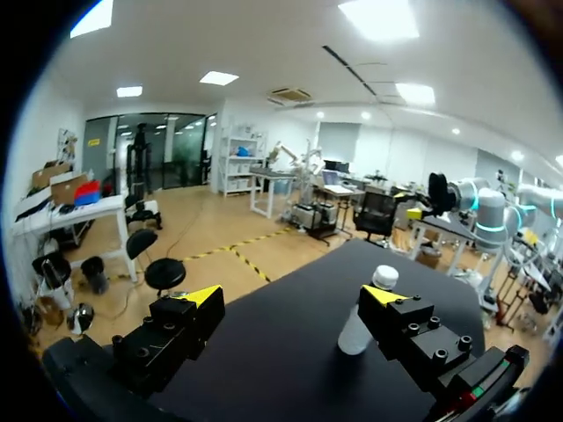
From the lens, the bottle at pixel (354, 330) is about 27.4 cm away.
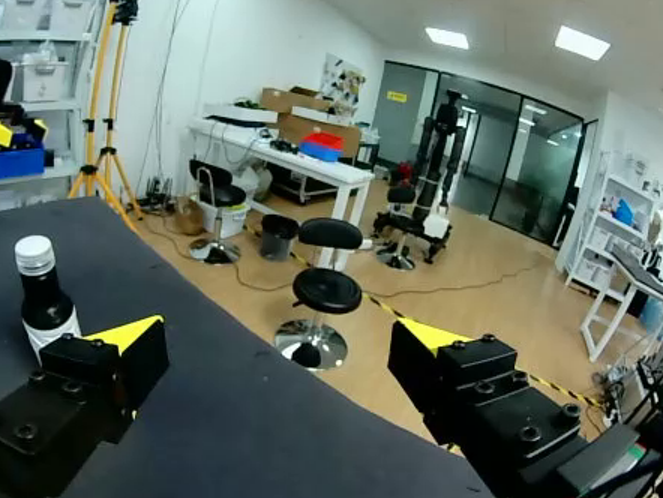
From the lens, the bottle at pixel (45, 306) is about 22.2 cm away.
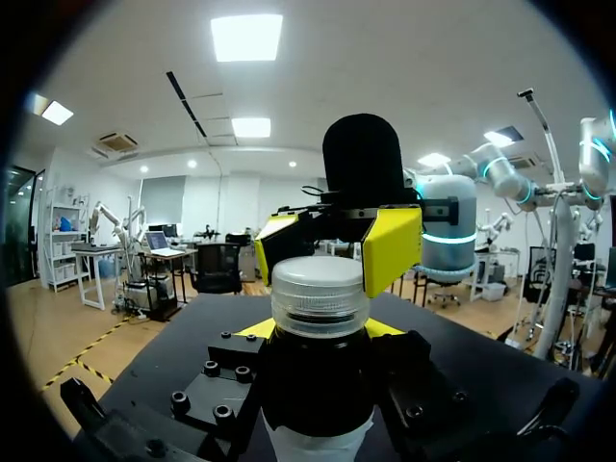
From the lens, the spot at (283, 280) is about 8.6 cm away.
